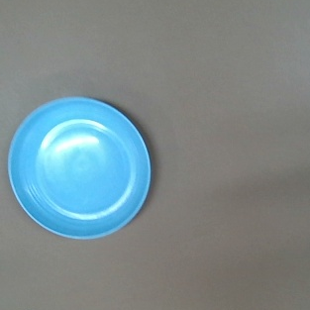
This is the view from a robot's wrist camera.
How wide is the blue plate @ (78, 166), so I know how far to open the claw, in cm? around 20 centimeters
